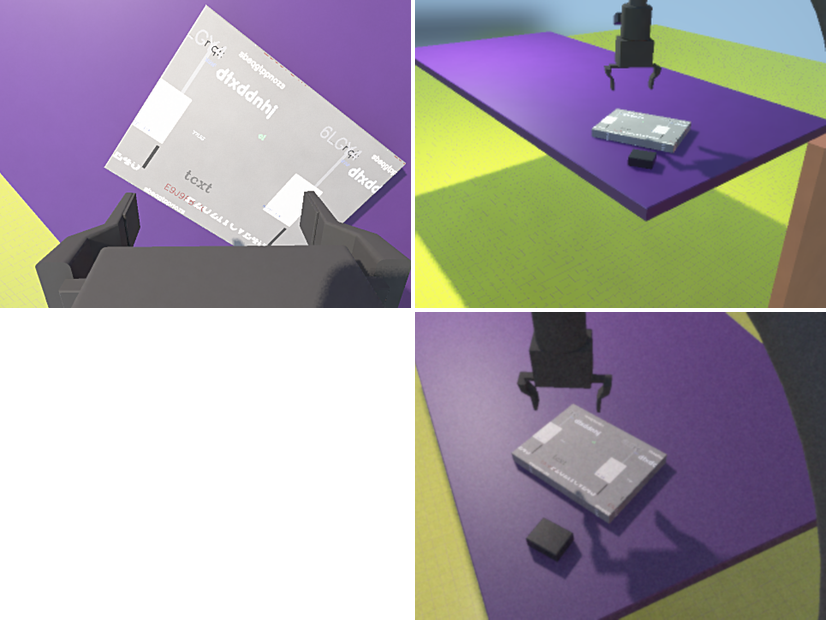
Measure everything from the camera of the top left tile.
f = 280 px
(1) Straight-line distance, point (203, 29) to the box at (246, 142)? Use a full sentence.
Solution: The actual distance between point (203, 29) and the box at (246, 142) is close to 9.1 centimeters.
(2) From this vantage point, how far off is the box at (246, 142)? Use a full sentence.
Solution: As far as I can tell, the box at (246, 142) is 23.1 centimeters from the camera.
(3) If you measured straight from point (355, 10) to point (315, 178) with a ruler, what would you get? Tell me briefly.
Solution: From point (355, 10) to point (315, 178) it is 13.3 centimeters.
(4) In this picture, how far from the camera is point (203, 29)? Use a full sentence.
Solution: Relative to the camera, point (203, 29) sits at a depth of 20.2 centimeters.
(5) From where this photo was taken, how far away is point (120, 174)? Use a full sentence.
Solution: As far as I can tell, point (120, 174) is 24.7 centimeters from the camera.
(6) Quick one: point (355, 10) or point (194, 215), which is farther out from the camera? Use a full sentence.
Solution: Comparing point (355, 10) and point (194, 215), the more distant object is point (194, 215).
